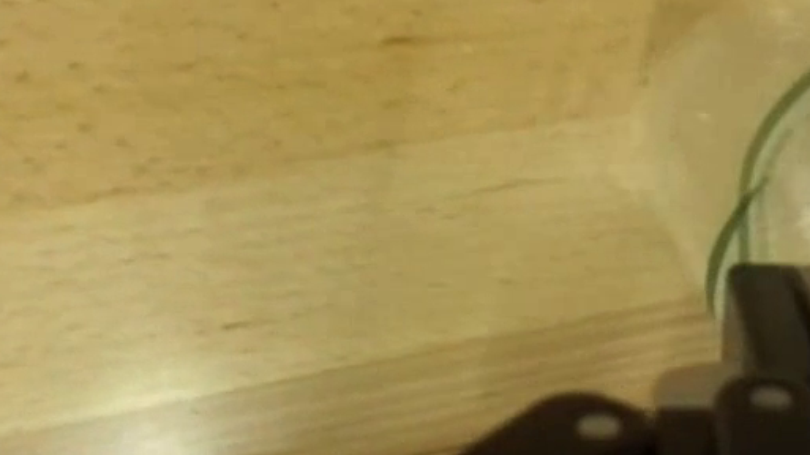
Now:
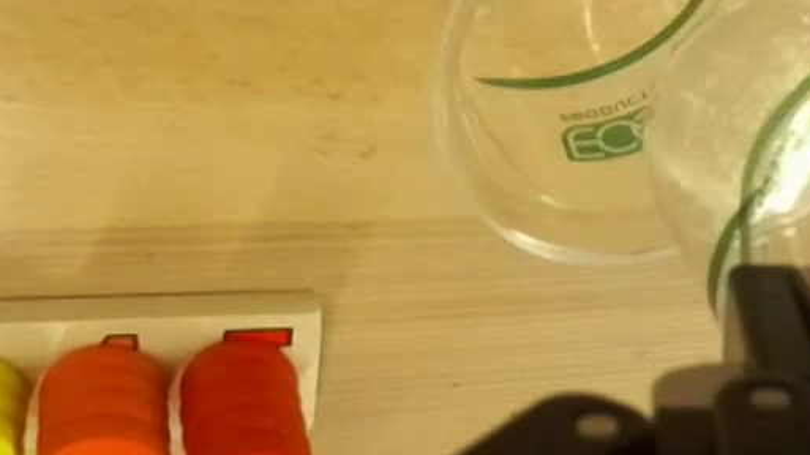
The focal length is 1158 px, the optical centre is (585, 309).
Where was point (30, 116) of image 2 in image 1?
[599, 140]
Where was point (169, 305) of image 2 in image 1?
hidden
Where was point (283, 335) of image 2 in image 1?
out of view
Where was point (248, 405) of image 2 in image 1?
out of view
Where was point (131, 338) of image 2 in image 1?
hidden
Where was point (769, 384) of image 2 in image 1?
on the gripper
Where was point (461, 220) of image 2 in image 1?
out of view
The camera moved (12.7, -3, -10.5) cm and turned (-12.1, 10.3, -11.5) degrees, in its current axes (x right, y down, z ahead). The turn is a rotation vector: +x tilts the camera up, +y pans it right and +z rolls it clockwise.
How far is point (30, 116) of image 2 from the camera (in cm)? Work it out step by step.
Match in image 1: (599, 140)
Lens distortion: small
With the camera's turn undone = (599, 140) rotated by (12.1, -10.3, 11.5) degrees = (446, -139)
Parallax in x = 446 - 30 = 416 px
Pixels from centre = 446 - 585 = -139 px
Depth = (focal length * move right - pixels from centre * move ahead) / parallax = (1158 * 12.7 - (-139) * (-10.5)) / 416 = (14706.6 - 1459.5) / 416 = 13247.1 / 416 = 31.8 cm
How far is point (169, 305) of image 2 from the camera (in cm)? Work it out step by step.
Match in image 1: hidden, so can't triangulate
Estimated depth ~ 36.5 cm
